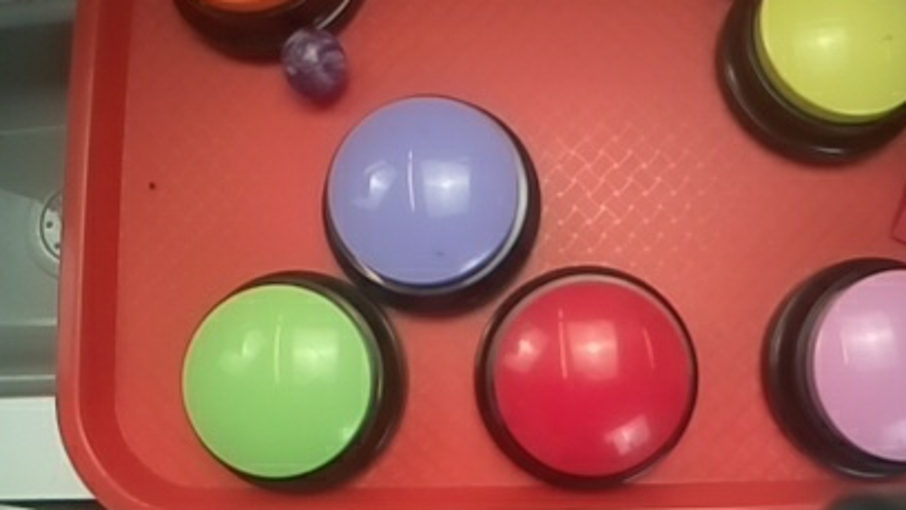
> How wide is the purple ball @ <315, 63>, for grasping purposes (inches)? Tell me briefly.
1.1 inches or so.
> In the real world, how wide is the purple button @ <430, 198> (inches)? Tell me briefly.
The purple button @ <430, 198>: about 3.0 inches.
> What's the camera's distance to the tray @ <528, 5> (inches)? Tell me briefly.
Maybe 12.2 inches.
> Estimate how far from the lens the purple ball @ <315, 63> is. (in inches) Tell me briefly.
Roughly 11.1 inches from the viewpoint.
